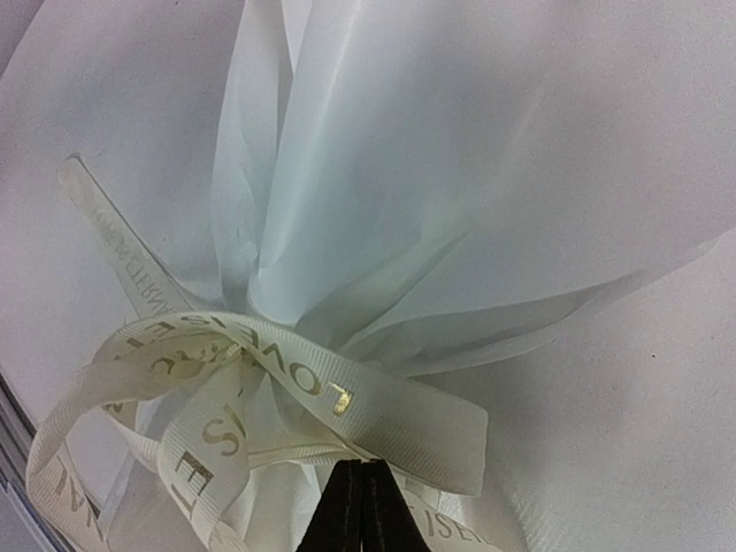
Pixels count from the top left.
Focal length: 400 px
* **the ribbon at <288, 380> distance to camera:** 93mm
* **proximity winner pixel <297, 418> vs pixel <539, 140>:** Pixel <297, 418>
* **3D distance between the ribbon at <288, 380> and pixel <297, 418>:** 11mm
* **range to pixel <349, 381>:** 89mm
* **lens-to-pixel <468, 120> distance:** 155mm
